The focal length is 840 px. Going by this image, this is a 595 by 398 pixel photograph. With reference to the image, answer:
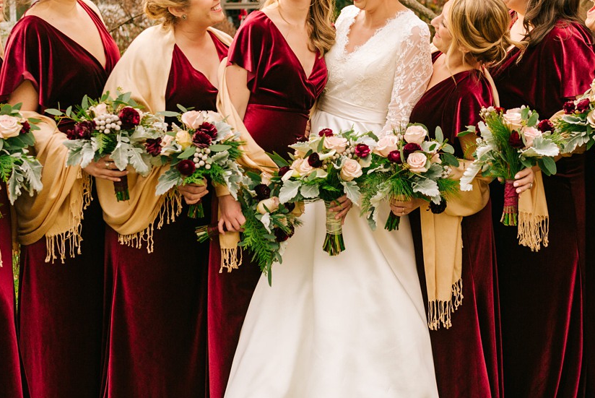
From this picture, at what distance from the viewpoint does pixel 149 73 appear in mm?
4239

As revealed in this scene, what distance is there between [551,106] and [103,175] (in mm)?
2295

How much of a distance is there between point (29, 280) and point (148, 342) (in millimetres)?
686

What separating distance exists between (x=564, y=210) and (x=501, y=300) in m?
0.61

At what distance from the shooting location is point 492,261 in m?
4.48

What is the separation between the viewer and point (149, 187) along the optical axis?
165 inches

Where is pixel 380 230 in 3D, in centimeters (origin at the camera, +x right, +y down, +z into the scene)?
(42, 16, 424)

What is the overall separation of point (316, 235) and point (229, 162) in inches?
25.2

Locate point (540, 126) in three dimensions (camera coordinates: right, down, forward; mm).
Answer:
(1206, -362, 4132)

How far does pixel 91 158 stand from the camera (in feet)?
12.7

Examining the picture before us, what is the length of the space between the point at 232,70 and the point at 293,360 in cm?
149

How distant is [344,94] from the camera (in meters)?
4.33

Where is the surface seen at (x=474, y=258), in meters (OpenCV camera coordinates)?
(0.93, 0.31, 4.41)

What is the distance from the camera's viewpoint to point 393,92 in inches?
166

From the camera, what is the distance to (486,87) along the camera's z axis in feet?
14.1

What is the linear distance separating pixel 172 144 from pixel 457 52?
59.3 inches

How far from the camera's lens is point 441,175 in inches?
155

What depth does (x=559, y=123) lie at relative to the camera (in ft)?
13.0
